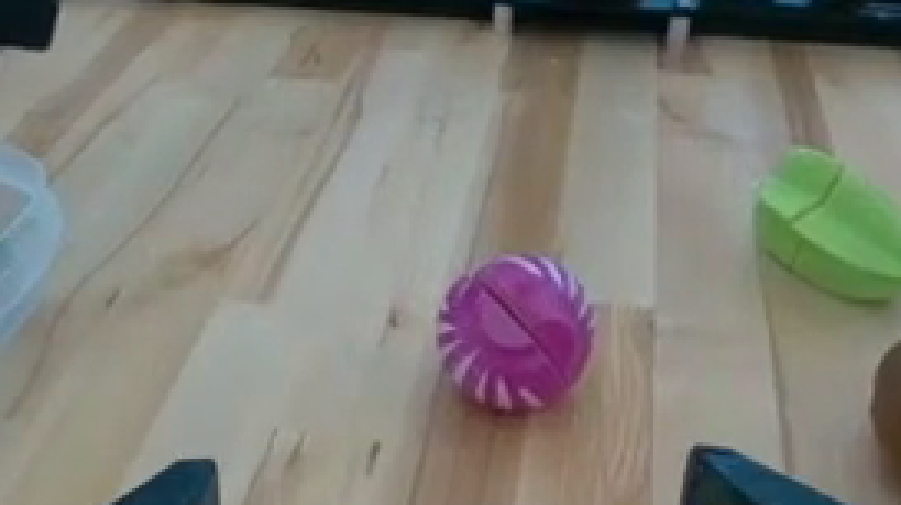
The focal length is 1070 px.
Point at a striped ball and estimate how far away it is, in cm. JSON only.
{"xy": [516, 315], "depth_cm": 36.5}
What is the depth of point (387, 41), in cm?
66.3
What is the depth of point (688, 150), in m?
0.54
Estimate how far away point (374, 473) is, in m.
0.36
